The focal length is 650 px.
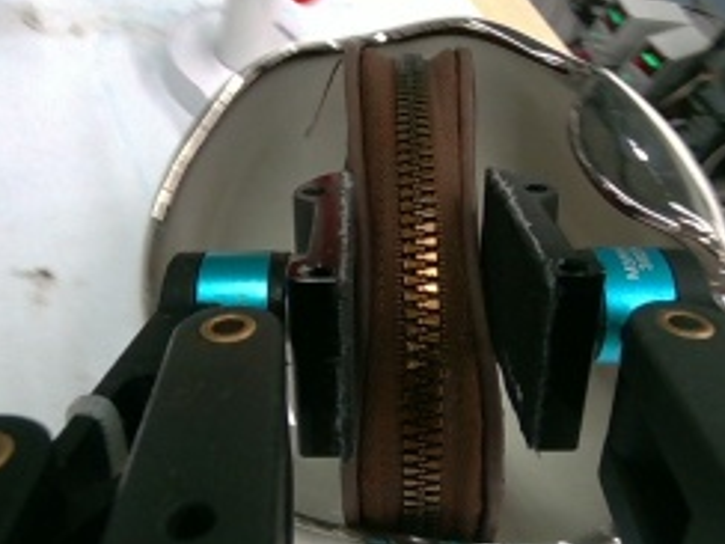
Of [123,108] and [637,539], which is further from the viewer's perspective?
[123,108]

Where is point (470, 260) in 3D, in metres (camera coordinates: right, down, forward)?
(0.017, -0.002, 0.104)

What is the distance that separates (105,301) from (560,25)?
66.27 inches

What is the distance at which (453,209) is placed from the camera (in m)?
0.105

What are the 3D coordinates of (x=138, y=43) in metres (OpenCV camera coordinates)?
(-0.093, -0.095, 0.266)

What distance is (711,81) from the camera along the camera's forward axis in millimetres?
1299

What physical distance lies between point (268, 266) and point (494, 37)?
0.337 ft

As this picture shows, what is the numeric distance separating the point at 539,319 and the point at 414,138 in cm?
3.9

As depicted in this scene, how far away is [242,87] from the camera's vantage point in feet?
0.490

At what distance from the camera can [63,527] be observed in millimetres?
62

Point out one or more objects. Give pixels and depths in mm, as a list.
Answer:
- white bowl [230,132]: 153 mm
- brown zippered pouch [414,298]: 101 mm

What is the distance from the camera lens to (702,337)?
0.072 meters

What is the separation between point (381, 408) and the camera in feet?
0.319

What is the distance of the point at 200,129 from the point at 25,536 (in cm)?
10.9

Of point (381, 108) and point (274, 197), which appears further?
point (274, 197)

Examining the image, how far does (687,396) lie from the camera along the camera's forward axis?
2.47 inches

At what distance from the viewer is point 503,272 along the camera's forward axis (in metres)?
0.098

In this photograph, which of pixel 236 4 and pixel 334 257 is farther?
pixel 236 4
